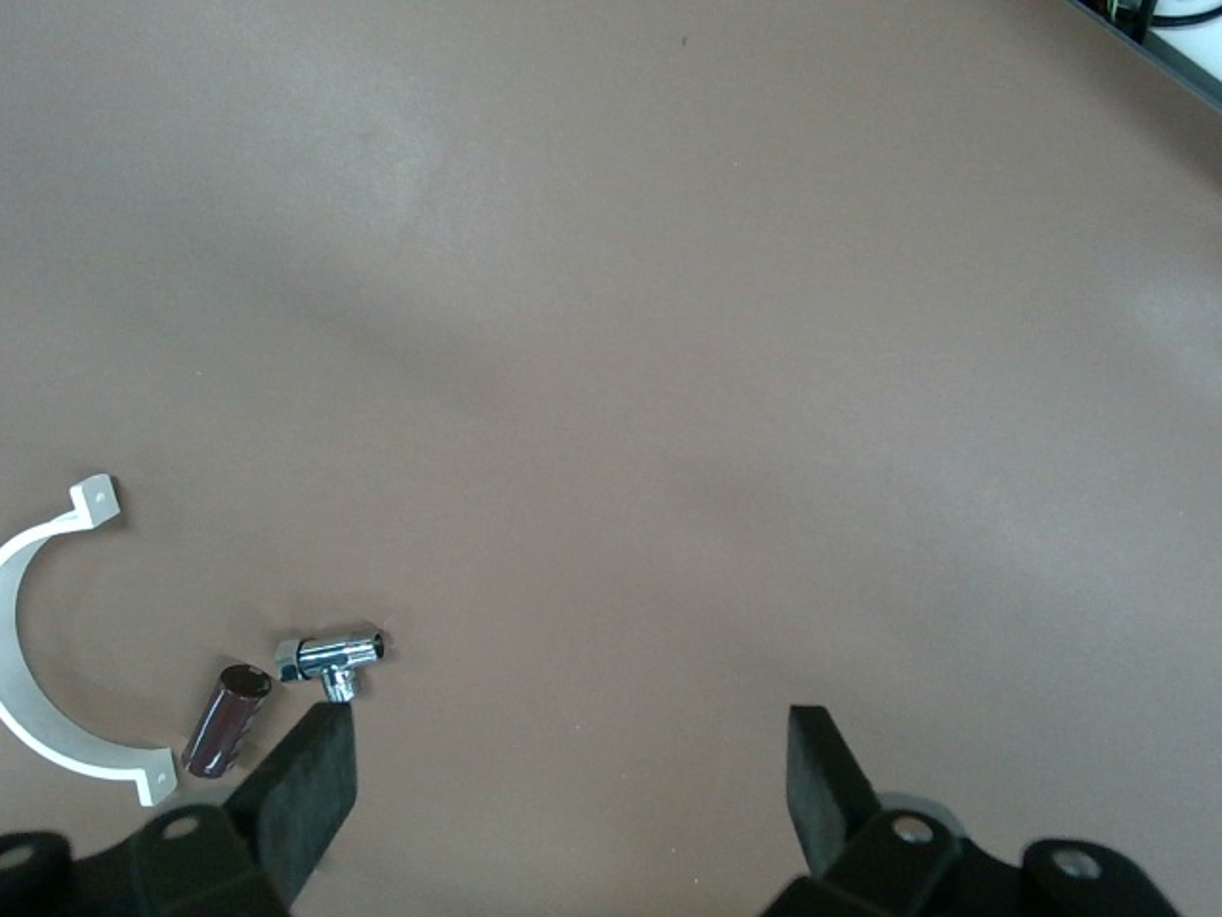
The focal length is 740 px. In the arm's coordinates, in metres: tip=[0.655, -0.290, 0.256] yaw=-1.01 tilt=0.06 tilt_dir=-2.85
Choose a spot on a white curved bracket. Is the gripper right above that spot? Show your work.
White curved bracket: at (62, 730)
Going straight down, the gripper lands at: (606, 508)
Error right in the picture ≈ -0.337 m
Error up in the picture ≈ -0.133 m
Picture right, in the arm's axes = (cos(yaw), sin(yaw)) = (cos(-1.01), sin(-1.01)) = (0.532, -0.847)
Picture up, in the arm's axes = (-sin(yaw), cos(yaw)) = (0.847, 0.532)
Move = error right × picture right + error up × picture up = -0.337 × (0.532, -0.847) + (-0.133) × (0.847, 0.532) = (-0.292, 0.215) m
New position = tip + move = (0.655, -0.290) + (-0.292, 0.215) = (0.363, -0.075) m
Distance to move = √((-0.292)² + 0.215²) = 0.363 m
Lined up (within 0.02 m)? 0.363 ≥ 0.02, so no
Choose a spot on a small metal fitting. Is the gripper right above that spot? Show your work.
Small metal fitting: at (333, 660)
Going straight down, the gripper lands at: (606, 508)
Error right in the picture ≈ -0.159 m
Error up in the picture ≈ -0.083 m
Picture right, in the arm's axes = (cos(yaw), sin(yaw)) = (cos(-1.01), sin(-1.01)) = (0.532, -0.847)
Picture up, in the arm's axes = (-sin(yaw), cos(yaw)) = (0.847, 0.532)
Move = error right × picture right + error up × picture up = -0.159 × (0.532, -0.847) + (-0.083) × (0.847, 0.532) = (-0.155, 0.091) m
New position = tip + move = (0.655, -0.290) + (-0.155, 0.091) = (0.500, -0.199) m
Distance to move = √((-0.155)² + 0.091²) = 0.180 m
Lined up (within 0.02 m)? 0.180 ≥ 0.02, so no
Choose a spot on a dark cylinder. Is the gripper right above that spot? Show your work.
Dark cylinder: at (243, 686)
Going straight down, the gripper lands at: (606, 508)
Error right in the picture ≈ -0.214 m
Error up in the picture ≈ -0.100 m
Picture right, in the arm's axes = (cos(yaw), sin(yaw)) = (cos(-1.01), sin(-1.01)) = (0.532, -0.847)
Picture up, in the arm's axes = (-sin(yaw), cos(yaw)) = (0.847, 0.532)
Move = error right × picture right + error up × picture up = -0.214 × (0.532, -0.847) + (-0.100) × (0.847, 0.532) = (-0.199, 0.128) m
New position = tip + move = (0.655, -0.290) + (-0.199, 0.128) = (0.456, -0.162) m
Distance to move = √((-0.199)² + 0.128²) = 0.237 m
Lined up (within 0.02 m)? 0.237 ≥ 0.02, so no
